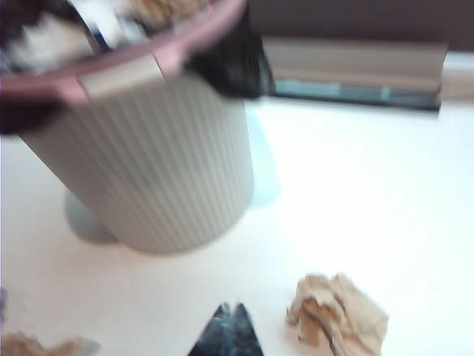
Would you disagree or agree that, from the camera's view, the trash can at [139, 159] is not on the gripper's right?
agree
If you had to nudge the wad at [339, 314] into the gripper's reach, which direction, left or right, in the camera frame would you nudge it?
left
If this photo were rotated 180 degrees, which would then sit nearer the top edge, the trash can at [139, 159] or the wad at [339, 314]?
the wad
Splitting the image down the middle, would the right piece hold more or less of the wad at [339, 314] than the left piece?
more
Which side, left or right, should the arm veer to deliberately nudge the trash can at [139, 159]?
left
